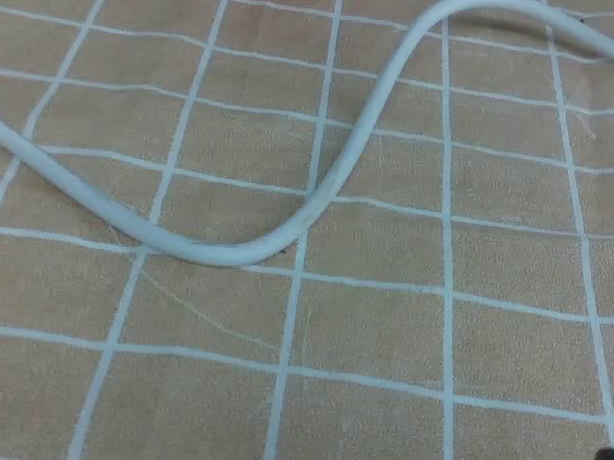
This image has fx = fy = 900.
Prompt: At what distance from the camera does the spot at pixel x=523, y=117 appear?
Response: 343mm

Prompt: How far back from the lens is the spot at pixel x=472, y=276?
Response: 273mm

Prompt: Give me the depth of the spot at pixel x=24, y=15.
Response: 325mm

